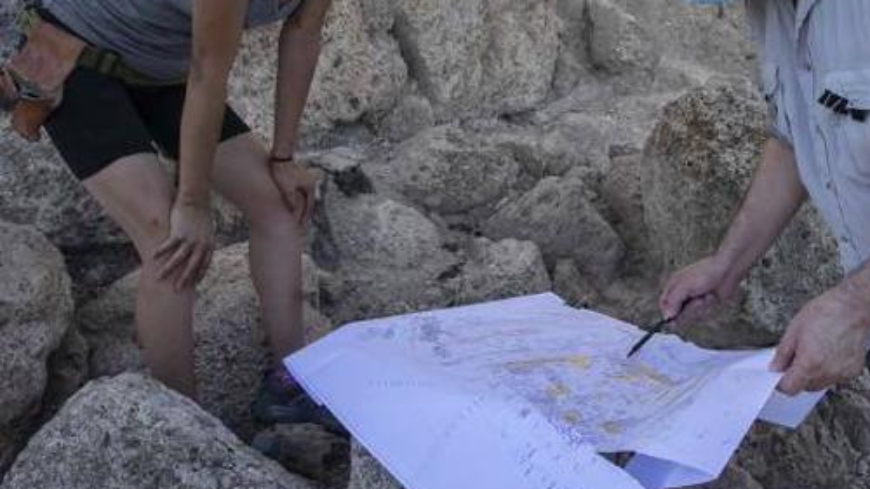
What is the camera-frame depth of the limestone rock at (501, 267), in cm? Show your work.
Opposite edges: (452, 283), (547, 269)
Actual size parallel to the image plane ~ 33.1 cm
Size in the image = sqrt((547 - 452)**2 + (283 - 269)**2) = 96 px
Focal length ~ 860 px
Depth = focal length * actual size / size in the image = 860 * 33.1 / 96 = 296.5 cm
